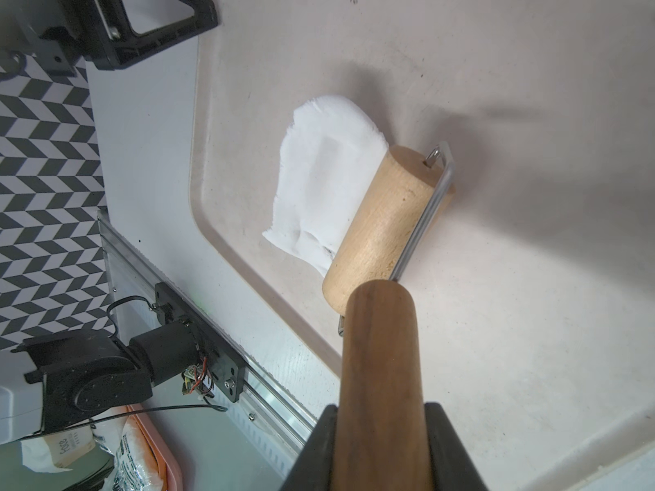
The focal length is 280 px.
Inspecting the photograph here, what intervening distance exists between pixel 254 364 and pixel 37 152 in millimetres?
483

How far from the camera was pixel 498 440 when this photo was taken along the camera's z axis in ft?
0.539

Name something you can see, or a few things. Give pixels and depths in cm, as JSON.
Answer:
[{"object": "pale wooden roller", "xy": [383, 221], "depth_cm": 13.4}]

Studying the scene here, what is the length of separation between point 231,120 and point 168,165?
0.139 metres

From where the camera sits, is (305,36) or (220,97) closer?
(305,36)

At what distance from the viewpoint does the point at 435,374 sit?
18.2 centimetres

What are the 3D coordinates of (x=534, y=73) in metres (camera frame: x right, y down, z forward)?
(0.095, -0.073, 0.117)

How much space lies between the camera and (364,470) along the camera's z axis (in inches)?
2.41

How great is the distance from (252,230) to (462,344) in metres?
0.201

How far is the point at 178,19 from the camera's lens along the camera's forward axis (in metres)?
0.240

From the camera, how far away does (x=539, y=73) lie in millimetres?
116

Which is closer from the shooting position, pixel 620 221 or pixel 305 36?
pixel 620 221

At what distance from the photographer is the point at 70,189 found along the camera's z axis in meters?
0.539

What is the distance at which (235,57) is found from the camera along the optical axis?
0.230m

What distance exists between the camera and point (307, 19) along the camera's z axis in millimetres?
182

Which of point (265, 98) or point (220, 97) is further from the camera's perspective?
point (220, 97)

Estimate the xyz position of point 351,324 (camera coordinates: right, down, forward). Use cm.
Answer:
(0.9, 2.6, 9.5)

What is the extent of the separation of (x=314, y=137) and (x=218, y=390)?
38.5 cm
